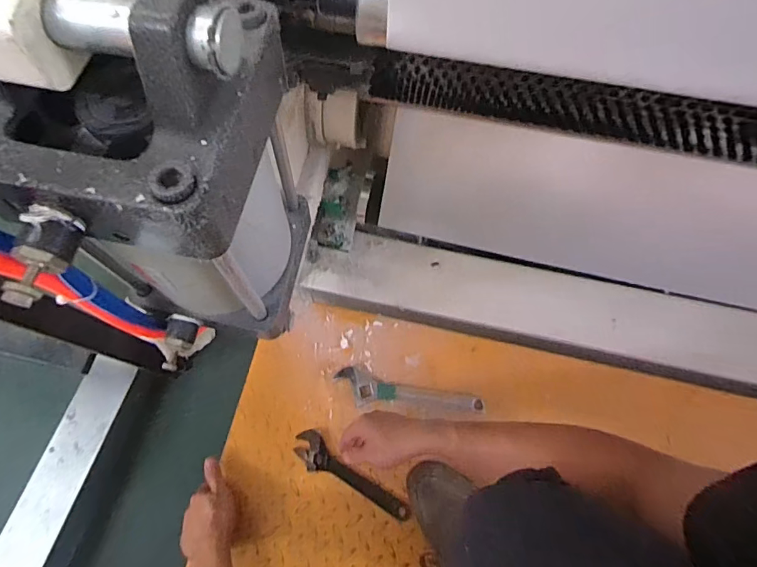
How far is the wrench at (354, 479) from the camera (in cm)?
68.0
